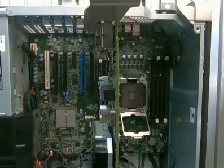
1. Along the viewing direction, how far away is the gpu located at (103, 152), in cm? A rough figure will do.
That's 12 centimetres.
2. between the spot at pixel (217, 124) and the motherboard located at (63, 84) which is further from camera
the spot at pixel (217, 124)
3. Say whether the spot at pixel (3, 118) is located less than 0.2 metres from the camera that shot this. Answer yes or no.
No
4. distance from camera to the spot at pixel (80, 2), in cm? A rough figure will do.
That's 53 centimetres.
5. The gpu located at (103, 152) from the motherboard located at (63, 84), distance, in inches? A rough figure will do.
16 inches
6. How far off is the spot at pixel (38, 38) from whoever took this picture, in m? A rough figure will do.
Approximately 0.50 metres.
